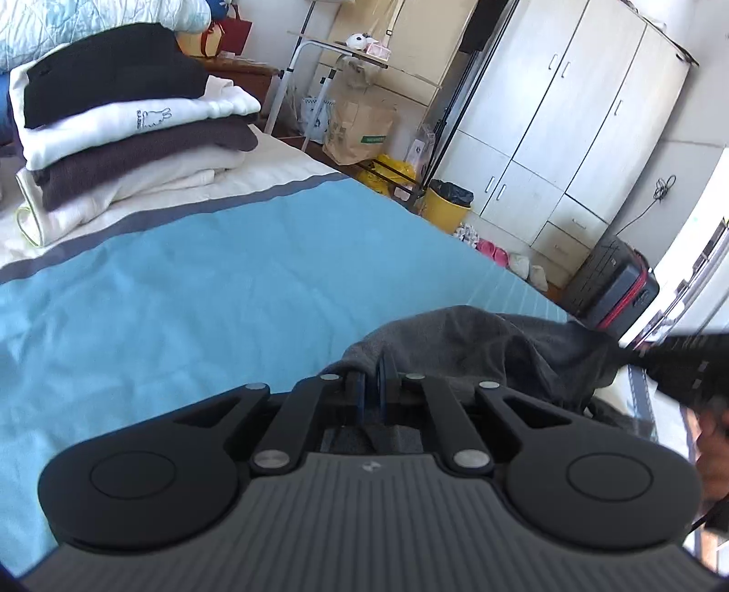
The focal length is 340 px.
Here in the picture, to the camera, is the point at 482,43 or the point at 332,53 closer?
the point at 482,43

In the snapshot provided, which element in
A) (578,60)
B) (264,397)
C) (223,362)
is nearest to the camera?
(264,397)

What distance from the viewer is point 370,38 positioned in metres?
1.155

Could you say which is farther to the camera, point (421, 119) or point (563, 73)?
point (421, 119)

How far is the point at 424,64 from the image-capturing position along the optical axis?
157.1cm

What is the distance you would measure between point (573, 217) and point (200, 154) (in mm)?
1786

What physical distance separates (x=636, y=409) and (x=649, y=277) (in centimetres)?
77.3

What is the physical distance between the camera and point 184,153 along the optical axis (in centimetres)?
37.8

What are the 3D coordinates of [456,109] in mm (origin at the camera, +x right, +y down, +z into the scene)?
(465, -914, 1589)

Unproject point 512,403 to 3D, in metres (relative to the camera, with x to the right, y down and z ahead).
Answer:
(0.039, 0.033, 0.083)

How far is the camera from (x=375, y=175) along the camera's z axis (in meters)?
1.572

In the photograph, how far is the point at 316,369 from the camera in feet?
0.864

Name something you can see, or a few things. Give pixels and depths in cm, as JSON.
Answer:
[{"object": "blue bedspread", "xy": [182, 283], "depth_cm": 28.7}]

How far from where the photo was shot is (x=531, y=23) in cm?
117.9

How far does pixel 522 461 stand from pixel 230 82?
1.823 feet

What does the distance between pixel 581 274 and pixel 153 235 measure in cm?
146.7

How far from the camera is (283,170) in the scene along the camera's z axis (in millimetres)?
566

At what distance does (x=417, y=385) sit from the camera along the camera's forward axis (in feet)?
0.320
